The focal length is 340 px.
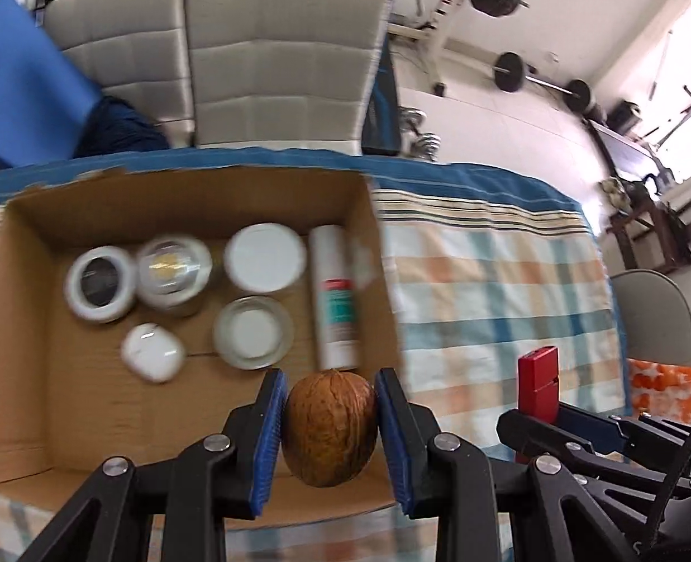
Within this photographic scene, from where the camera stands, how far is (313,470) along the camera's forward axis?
97mm

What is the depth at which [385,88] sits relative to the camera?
141.0cm

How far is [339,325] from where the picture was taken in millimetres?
318

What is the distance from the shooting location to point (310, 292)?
354mm

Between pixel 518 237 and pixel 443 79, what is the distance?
187.5 cm

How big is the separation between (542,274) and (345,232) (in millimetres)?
298

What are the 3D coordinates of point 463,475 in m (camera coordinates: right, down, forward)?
(0.027, 0.042, 0.063)

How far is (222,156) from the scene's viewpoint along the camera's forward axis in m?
0.38

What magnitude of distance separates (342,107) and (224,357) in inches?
27.14

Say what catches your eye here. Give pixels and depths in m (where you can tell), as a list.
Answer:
- tape roll (100, 285): 0.274 m
- glass jar (172, 265)
- white lid (264, 258): 0.312 m
- white tube (335, 310): 0.322 m
- white earbud case (152, 353): 0.280 m
- round tin (251, 333): 0.303 m

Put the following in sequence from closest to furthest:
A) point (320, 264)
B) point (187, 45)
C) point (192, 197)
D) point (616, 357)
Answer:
point (192, 197), point (320, 264), point (616, 357), point (187, 45)

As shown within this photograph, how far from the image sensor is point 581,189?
1.81 m

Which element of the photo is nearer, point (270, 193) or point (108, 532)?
point (108, 532)

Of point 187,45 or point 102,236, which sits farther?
point 187,45

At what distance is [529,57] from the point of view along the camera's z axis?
6.515 ft

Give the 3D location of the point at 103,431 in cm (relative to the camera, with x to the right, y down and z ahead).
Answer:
(-24.3, 15.1, 25.3)

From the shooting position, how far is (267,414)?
0.09 meters

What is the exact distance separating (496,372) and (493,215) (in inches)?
8.42
